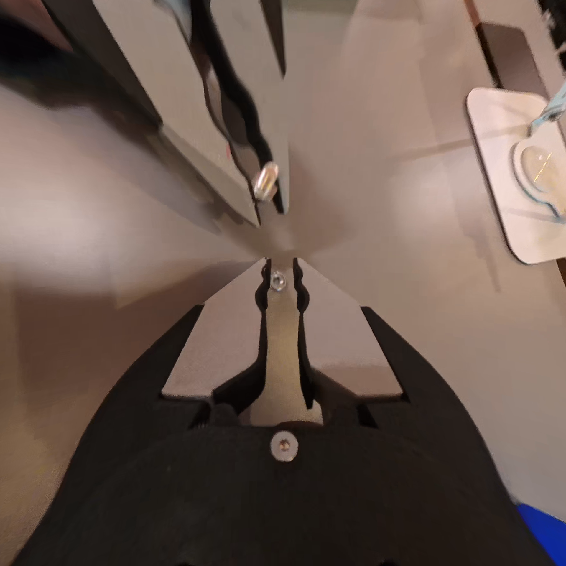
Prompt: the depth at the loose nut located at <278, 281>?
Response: 19 cm

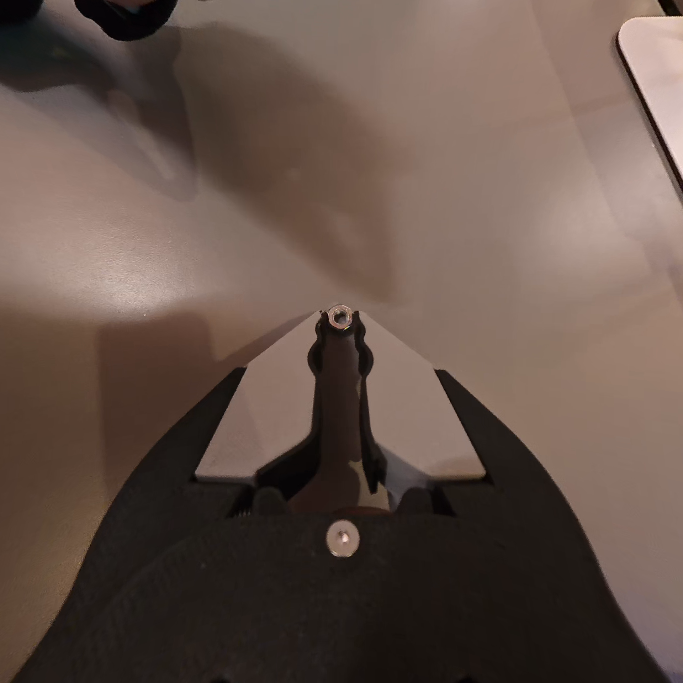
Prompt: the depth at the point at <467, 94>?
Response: 20 cm

